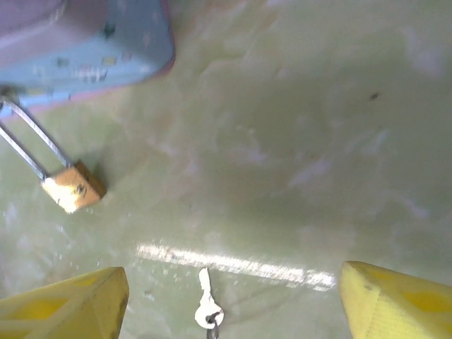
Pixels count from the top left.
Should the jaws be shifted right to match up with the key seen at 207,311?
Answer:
Nope
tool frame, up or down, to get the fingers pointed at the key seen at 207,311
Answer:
Down
